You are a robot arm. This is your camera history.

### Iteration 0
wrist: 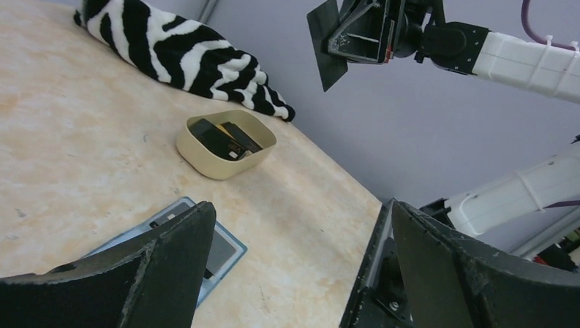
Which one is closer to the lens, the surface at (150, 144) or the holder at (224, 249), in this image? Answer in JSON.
{"value": "holder at (224, 249)"}

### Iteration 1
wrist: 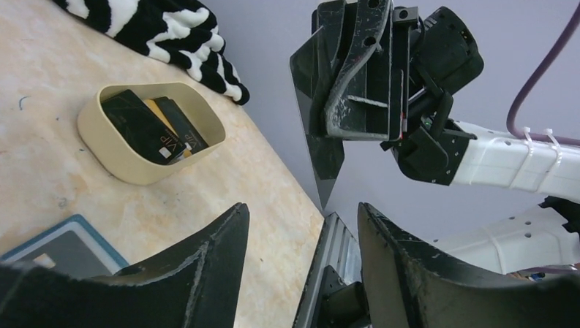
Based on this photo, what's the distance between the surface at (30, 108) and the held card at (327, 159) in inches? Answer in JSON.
{"value_in": 10.8}
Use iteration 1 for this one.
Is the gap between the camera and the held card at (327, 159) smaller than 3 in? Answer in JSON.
{"value": false}
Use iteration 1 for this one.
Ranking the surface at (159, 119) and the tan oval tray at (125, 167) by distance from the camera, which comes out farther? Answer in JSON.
{"value": "surface at (159, 119)"}
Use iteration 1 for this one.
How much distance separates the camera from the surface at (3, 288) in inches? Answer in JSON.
{"value_in": 1.3}
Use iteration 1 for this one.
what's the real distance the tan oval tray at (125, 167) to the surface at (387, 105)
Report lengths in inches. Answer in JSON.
{"value_in": 9.5}
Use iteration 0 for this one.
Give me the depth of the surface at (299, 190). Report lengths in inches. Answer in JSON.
{"value_in": 23.1}
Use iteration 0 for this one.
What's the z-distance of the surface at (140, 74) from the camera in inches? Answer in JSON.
{"value_in": 22.1}
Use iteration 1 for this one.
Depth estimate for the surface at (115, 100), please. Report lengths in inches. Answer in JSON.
{"value_in": 12.7}
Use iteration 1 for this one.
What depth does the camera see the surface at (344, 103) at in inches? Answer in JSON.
{"value_in": 7.0}
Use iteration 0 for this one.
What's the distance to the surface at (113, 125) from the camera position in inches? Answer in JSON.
{"value_in": 16.8}
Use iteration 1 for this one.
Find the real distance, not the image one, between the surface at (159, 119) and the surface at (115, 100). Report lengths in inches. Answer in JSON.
{"value_in": 1.7}
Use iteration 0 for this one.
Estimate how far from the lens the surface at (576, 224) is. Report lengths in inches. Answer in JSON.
{"value_in": 25.0}
